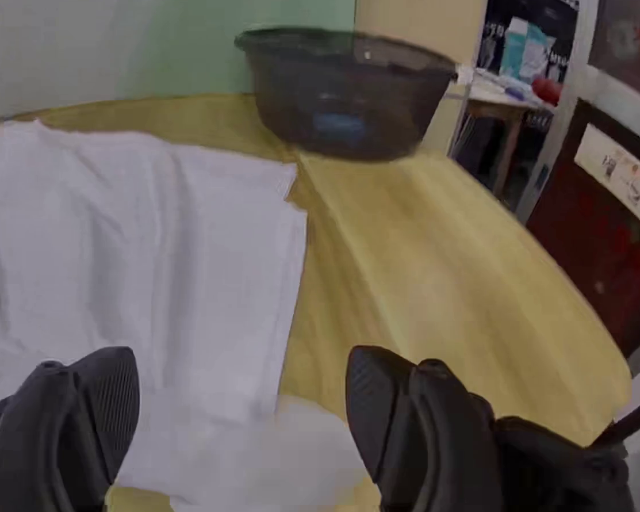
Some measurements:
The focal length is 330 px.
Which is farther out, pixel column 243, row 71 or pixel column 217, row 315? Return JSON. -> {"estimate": "pixel column 243, row 71"}
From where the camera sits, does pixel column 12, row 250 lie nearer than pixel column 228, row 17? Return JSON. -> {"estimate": true}
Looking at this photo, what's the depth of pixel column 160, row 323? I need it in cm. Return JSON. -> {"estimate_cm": 22.6}
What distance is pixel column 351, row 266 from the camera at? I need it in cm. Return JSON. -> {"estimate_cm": 30.6}
